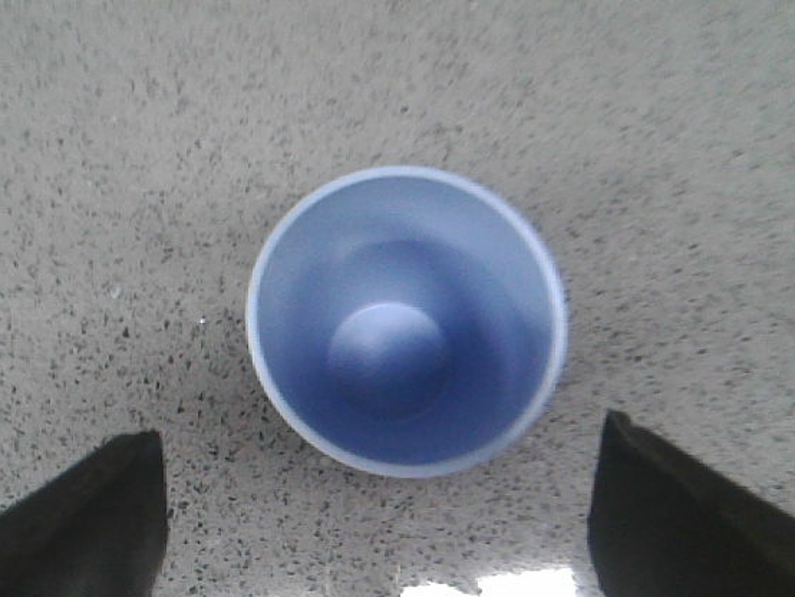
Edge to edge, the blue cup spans 77 mm.
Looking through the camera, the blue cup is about 279 mm away.
